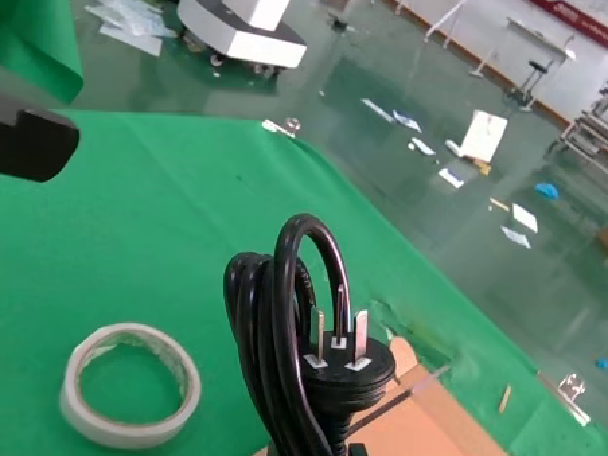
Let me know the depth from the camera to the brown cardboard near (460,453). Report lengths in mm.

451 mm

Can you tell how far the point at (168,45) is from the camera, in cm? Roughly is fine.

294 cm

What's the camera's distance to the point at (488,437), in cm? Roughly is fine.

49 cm

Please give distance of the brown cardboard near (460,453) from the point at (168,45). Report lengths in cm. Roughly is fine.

290 cm

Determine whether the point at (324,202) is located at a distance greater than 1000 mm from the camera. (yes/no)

No

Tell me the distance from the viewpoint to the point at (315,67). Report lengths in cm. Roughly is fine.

401 cm

